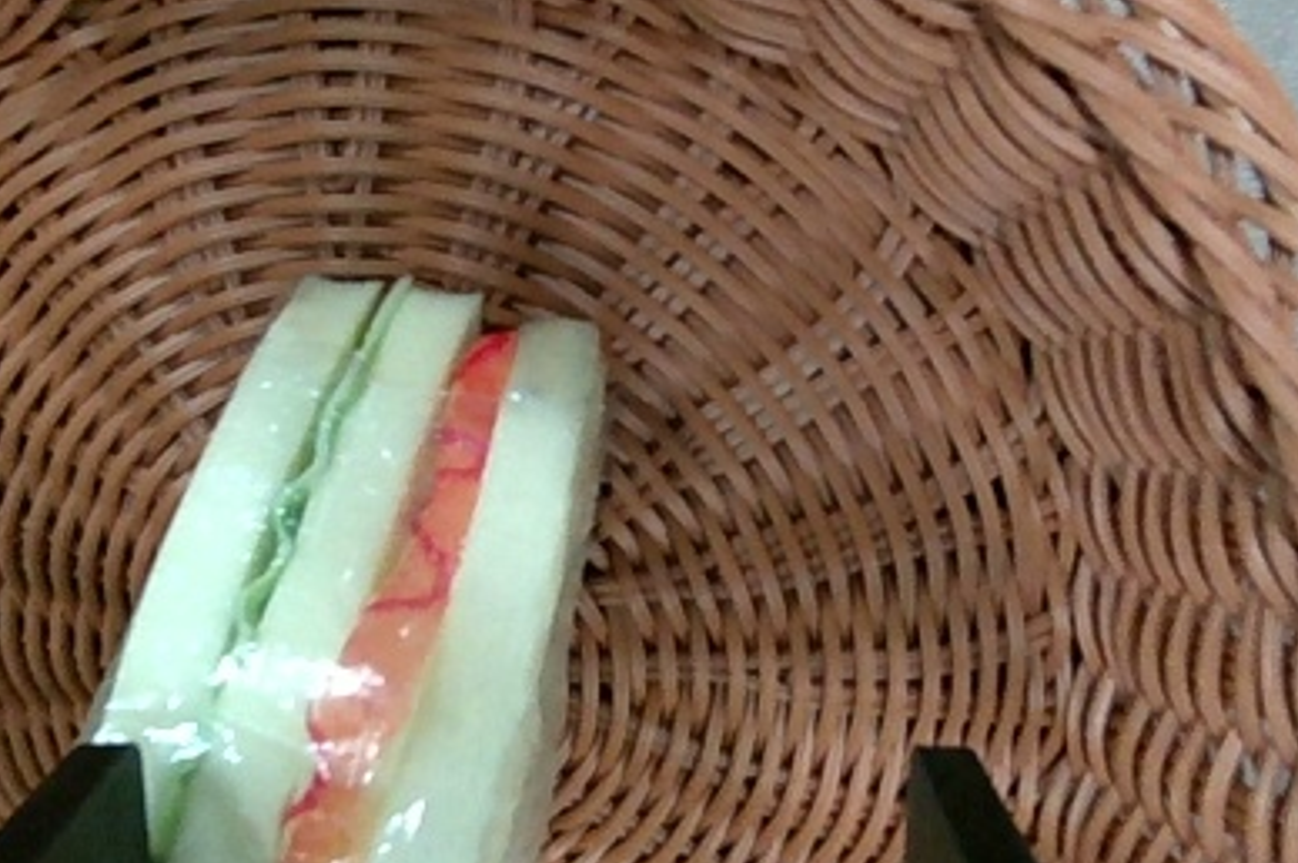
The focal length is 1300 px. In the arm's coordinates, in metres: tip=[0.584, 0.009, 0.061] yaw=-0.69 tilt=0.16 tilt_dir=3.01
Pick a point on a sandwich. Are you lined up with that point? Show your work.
Sandwich: at (376, 674)
Going straight down, the gripper lands at: (538, 767)
Error right in the picture ≈ -0.017 m
Error up in the picture ≈ 0.017 m
Picture right, in the arm's axes = (cos(yaw), sin(yaw)) = (cos(-0.69), sin(-0.69)) = (0.771, -0.637)
Picture up, in the arm's axes = (-sin(yaw), cos(yaw)) = (0.637, 0.771)
Move = error right × picture right + error up × picture up = -0.017 × (0.771, -0.637) + 0.017 × (0.637, 0.771) = (-0.002, 0.024) m
New position = tip + move = (0.584, 0.009) + (-0.002, 0.024) = (0.582, 0.033) m
Distance to move = √((-0.002)² + 0.024²) = 0.024 m
Lined up (within 0.02 m)? 0.024 ≥ 0.02, so no
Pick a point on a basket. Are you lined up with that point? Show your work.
Basket: at (961, 202)
Going straight down, the gripper lands at: (538, 767)
Error right in the picture ≈ 0.053 m
Error up in the picture ≈ 0.066 m
Picture right, in the arm's axes = (cos(yaw), sin(yaw)) = (cos(-0.69), sin(-0.69)) = (0.771, -0.637)
Picture up, in the arm's axes = (-sin(yaw), cos(yaw)) = (0.637, 0.771)
Move = error right × picture right + error up × picture up = 0.053 × (0.771, -0.637) + 0.066 × (0.637, 0.771) = (0.083, 0.017) m
New position = tip + move = (0.584, 0.009) + (0.083, 0.017) = (0.667, 0.026) m
Distance to move = √(0.083² + 0.017²) = 0.085 m
Lined up (within 0.02 m)? 0.085 ≥ 0.02, so no
